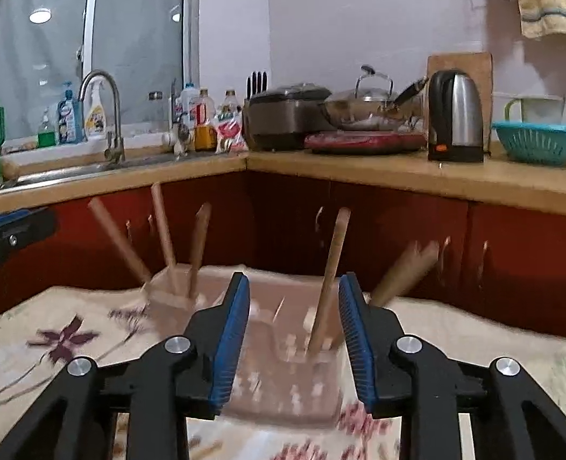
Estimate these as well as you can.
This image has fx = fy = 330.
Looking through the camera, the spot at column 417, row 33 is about 1.023 meters away.
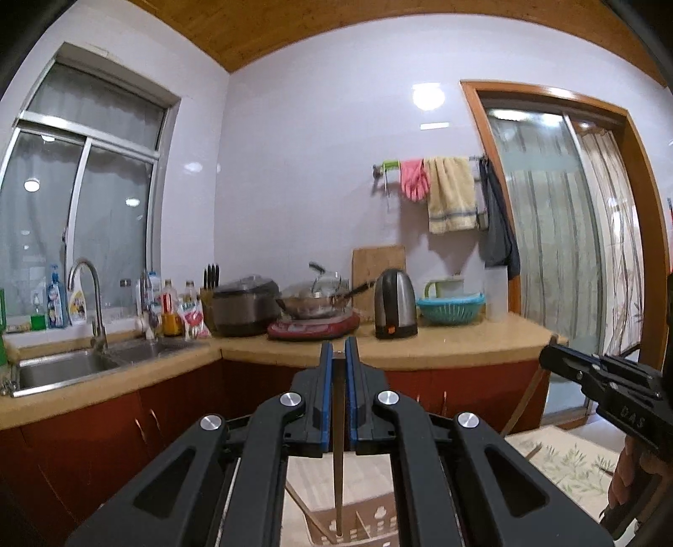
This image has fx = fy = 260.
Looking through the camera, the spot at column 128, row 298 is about 1.013 meters away.
